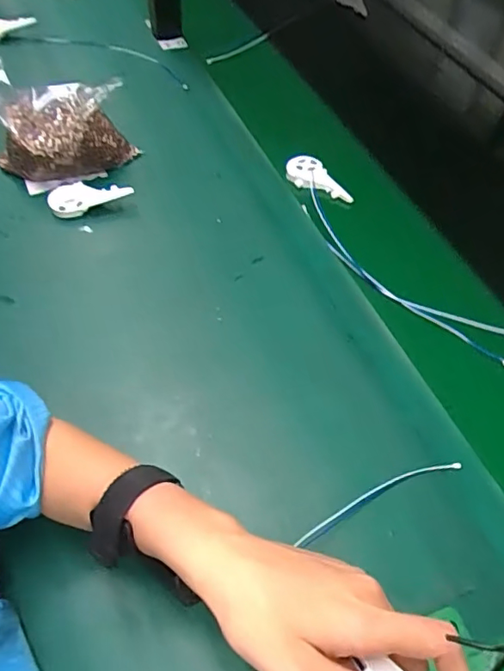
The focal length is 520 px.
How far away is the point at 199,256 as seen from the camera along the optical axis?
58.2 cm

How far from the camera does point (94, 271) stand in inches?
22.64

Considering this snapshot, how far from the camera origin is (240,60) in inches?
33.55

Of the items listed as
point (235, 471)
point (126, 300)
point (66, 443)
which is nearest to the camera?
point (66, 443)

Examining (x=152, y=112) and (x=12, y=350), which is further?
(x=152, y=112)

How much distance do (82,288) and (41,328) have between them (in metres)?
0.063

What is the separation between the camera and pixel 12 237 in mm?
591

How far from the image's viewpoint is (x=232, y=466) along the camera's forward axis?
0.433 metres

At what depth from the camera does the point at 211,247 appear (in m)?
0.589

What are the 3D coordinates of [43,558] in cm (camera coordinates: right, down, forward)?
(-15.6, 16.6, 38.1)

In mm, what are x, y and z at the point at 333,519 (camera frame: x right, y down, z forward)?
(63, 144, 403)

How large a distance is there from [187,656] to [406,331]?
0.358 meters

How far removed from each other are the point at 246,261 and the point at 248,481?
0.816 ft

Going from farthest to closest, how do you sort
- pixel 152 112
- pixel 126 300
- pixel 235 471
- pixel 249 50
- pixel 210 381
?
pixel 249 50
pixel 152 112
pixel 126 300
pixel 210 381
pixel 235 471

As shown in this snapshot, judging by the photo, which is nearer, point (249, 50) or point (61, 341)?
point (61, 341)

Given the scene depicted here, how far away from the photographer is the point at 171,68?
0.860 m

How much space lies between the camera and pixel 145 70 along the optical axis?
0.864m

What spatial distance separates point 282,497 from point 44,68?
0.893 m

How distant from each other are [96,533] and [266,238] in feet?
1.250

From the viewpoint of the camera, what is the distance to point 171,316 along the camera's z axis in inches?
20.82

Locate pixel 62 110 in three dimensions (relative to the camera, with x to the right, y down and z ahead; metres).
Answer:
(-0.230, -0.273, 0.641)

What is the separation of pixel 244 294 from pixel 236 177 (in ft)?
0.632
